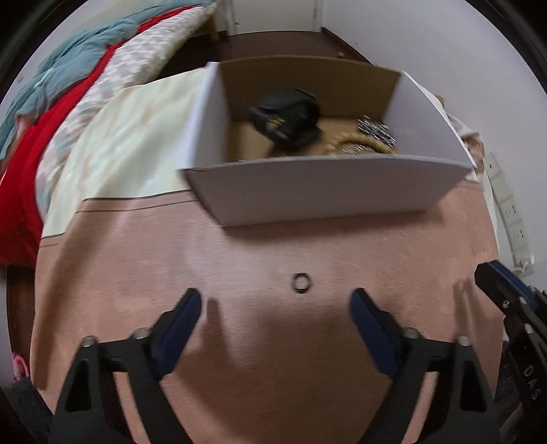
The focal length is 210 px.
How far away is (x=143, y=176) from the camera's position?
0.159m

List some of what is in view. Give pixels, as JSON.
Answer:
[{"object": "ring", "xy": [301, 282]}]

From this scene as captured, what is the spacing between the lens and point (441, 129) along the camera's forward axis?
11.0 centimetres

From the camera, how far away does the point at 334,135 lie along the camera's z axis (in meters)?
0.176

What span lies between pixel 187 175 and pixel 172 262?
78mm

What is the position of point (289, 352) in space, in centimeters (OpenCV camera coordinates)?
(0.9, 7.7, 11.7)

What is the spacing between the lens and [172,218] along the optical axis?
14.9cm

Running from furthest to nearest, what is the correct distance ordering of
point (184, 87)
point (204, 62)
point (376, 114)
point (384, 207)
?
point (204, 62) > point (184, 87) > point (376, 114) > point (384, 207)

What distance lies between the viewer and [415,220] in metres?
0.148

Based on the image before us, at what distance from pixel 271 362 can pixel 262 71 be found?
217 millimetres

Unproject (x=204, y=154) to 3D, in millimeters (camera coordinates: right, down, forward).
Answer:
(-38, -42, 104)

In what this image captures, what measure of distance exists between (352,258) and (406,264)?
0.046 metres

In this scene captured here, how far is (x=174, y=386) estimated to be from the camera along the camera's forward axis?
105mm

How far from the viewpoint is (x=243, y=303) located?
0.421ft

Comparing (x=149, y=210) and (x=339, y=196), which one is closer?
(x=339, y=196)

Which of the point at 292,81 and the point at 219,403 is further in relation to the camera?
the point at 292,81

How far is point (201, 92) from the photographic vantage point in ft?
0.341

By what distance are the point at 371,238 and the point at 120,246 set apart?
200 mm
